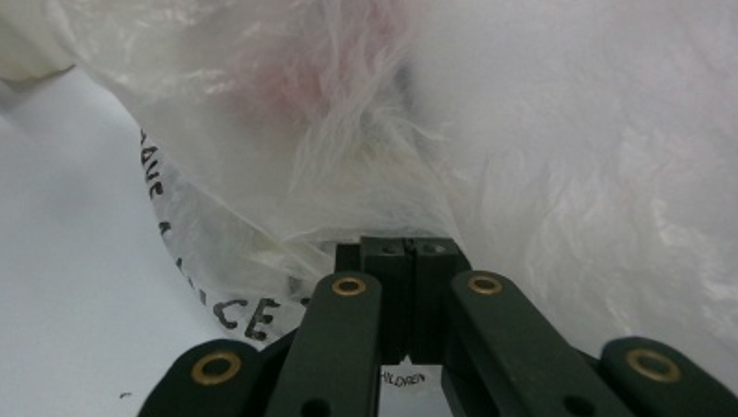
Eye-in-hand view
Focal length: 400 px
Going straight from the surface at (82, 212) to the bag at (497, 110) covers 216 mm.
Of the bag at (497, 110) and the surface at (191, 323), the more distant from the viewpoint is the bag at (497, 110).
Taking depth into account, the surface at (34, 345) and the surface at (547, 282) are 205 mm apart.
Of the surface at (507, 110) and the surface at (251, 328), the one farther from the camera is the surface at (507, 110).
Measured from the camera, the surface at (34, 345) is 167 mm away.
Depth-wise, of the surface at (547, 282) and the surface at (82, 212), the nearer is the surface at (547, 282).
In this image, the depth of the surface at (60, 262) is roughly 192 mm.
